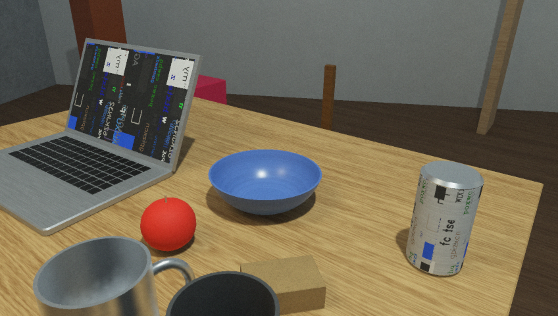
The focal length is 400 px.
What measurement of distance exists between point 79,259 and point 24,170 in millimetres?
424

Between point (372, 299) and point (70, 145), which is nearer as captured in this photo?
point (372, 299)

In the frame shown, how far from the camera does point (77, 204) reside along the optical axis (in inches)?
22.63

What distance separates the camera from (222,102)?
5.627 ft

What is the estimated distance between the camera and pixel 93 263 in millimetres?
351

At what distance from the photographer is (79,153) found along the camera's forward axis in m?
0.738

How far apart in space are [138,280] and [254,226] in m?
0.264

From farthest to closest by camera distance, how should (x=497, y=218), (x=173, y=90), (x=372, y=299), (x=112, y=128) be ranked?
1. (x=112, y=128)
2. (x=173, y=90)
3. (x=497, y=218)
4. (x=372, y=299)

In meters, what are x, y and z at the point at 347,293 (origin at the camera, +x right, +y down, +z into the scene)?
(0.075, 0.149, 0.435)

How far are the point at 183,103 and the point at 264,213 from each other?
0.852 ft

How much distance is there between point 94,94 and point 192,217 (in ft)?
1.510

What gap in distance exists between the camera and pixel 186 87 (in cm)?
67.9

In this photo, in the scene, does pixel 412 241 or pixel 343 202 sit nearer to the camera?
pixel 412 241

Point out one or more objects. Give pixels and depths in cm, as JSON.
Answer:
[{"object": "laptop", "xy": [103, 137], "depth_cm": 77.9}, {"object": "mug", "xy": [102, 279], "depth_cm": 36.1}, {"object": "box", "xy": [291, 282], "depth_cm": 40.7}, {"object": "can", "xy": [443, 216], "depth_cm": 42.9}]

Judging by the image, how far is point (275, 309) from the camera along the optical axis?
0.270 meters

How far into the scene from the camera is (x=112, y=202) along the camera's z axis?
0.593 m

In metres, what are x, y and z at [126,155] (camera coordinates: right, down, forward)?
(-0.284, -0.005, 0.736)

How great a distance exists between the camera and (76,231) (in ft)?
1.754
